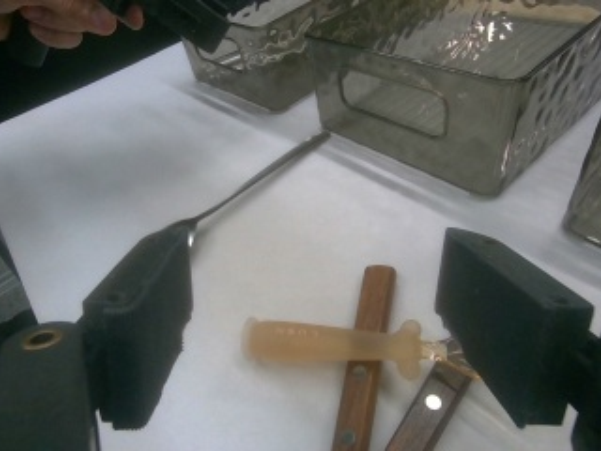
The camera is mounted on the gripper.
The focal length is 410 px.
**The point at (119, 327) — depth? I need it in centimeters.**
6.4 cm.

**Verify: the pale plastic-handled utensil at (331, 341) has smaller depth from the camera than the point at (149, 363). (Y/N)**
N.

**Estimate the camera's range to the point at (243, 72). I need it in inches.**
14.2 in.

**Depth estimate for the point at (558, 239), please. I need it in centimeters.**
22.3 cm.

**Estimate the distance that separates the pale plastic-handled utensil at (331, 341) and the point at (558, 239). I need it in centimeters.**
13.7 cm.

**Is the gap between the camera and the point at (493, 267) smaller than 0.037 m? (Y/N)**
N.

